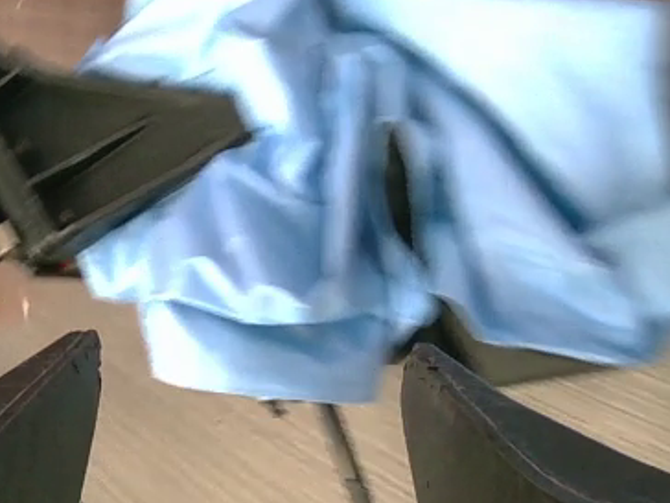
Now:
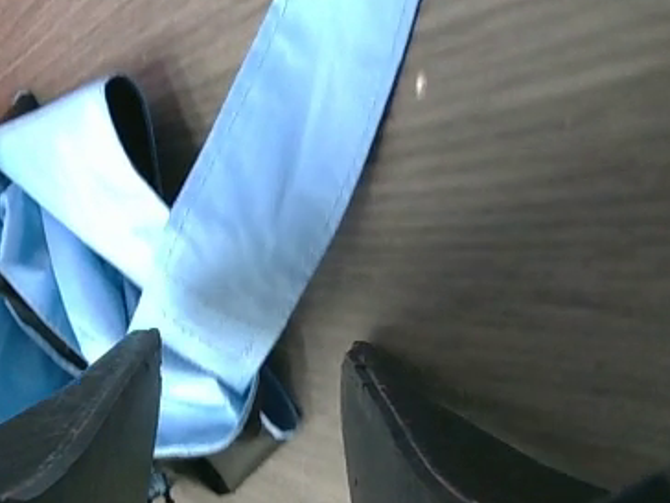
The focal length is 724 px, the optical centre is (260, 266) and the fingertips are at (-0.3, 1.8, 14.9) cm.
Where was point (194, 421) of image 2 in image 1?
[592, 333]
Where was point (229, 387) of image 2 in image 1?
[650, 318]
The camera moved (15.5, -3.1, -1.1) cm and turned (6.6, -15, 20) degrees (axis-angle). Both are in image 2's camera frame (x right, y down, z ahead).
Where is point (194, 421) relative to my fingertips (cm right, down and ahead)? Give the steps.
Match in image 1: (592, 333)
Lens distortion: small
Corrected for the turn = (592, 333) rotated by (-6.6, 15, -20) degrees = (880, 258)
Shift in x = 880 - 194 = 686 px
Pixels from centre = 880 - 260 = 620 px
Depth = (focal length * move right - pixels from centre * move ahead) / shift = (724 * 15.5 - 620 * (-1.1)) / 686 = (11222 - (-682)) / 686 = 11904 / 686 = 17.4 cm
Right of the camera = (x - centre x) * depth / focal length = (194 - 260) * 17.4 / 724 = -1.6 cm
Down from the camera = (y - centre y) * depth / focal length = (421 - 266) * 17.4 / 724 = 3.7 cm
From the fingertips = (right, down, depth) - fingertips = (-1.6, 3.7, 17.4) - (-0.3, 1.8, 14.9) = (-1.3, 1.9, 2.5) cm
Between the fingers? no
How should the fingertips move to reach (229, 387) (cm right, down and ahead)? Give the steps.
Match in image 1: (650, 318)
Lens distortion: small
Corrected for the turn = (650, 318) rotated by (-6.6, 15, -20) degrees = (950, 217)
Shift in x = 950 - 229 = 721 px
Pixels from centre = 950 - 260 = 690 px
Depth = (focal length * move right - pixels from centre * move ahead) / shift = (724 * 15.5 - 690 * (-1.1)) / 721 = (11222 - (-759)) / 721 = 11981 / 721 = 16.6 cm
Right of the camera = (x - centre x) * depth / focal length = (229 - 260) * 16.6 / 724 = -0.7 cm
Down from the camera = (y - centre y) * depth / focal length = (387 - 266) * 16.6 / 724 = 2.8 cm
From the fingertips = (right, down, depth) - fingertips = (-0.7, 2.8, 16.6) - (-0.3, 1.8, 14.9) = (-0.4, 1.0, 1.7) cm
Between the fingers? no
